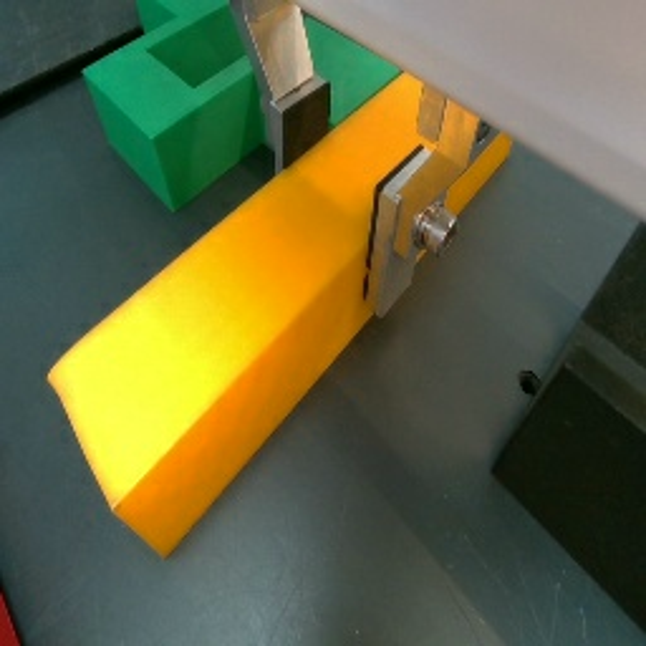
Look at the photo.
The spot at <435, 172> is 5 centimetres above the table.
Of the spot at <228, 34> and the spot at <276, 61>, the spot at <276, 61> is higher.
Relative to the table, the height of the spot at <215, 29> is 3 centimetres.
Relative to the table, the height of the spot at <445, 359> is 0 centimetres.
